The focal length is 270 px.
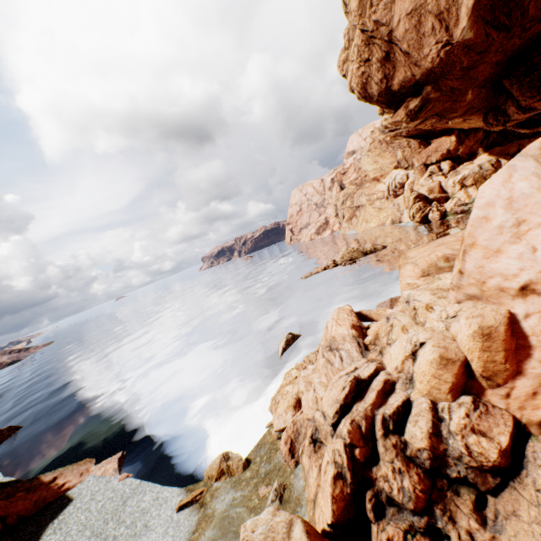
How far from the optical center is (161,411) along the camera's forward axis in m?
24.3

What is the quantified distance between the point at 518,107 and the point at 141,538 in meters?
48.9

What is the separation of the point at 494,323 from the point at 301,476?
9.72m

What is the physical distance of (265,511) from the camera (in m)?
8.09

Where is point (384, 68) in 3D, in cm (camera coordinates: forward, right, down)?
(3178, 1336, -2369)

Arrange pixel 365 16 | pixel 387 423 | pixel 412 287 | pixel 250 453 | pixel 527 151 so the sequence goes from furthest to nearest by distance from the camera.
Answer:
pixel 365 16 → pixel 250 453 → pixel 412 287 → pixel 387 423 → pixel 527 151

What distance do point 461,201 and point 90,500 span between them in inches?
2737

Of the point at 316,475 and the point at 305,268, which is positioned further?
the point at 305,268

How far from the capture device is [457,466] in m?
7.88

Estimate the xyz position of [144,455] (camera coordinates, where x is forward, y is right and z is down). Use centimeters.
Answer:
(1912, -888, 1306)

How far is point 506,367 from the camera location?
7590 mm

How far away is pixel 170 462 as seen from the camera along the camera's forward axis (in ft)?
57.0

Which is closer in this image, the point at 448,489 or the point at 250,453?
the point at 448,489

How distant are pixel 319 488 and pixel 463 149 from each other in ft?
249

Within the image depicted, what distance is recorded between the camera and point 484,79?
2958 centimetres

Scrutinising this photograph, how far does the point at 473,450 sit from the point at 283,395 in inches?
378

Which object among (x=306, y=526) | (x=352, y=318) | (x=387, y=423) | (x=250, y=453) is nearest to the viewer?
(x=306, y=526)

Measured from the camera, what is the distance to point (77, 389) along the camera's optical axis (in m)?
40.6

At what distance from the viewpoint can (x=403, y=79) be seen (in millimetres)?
30844

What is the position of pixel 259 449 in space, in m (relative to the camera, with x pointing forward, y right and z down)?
(15.32, -0.60, 10.13)

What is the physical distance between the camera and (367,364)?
35.3 ft

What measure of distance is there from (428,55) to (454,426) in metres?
34.3

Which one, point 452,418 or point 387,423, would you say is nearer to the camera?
point 452,418
